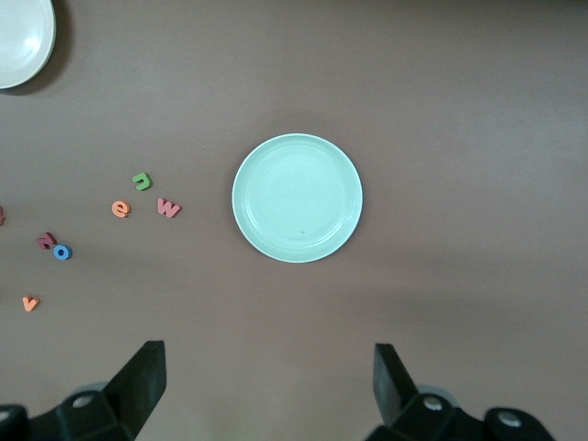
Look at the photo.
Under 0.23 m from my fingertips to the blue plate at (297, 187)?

No

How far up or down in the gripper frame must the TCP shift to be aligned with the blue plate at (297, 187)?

Up: 0.067 m

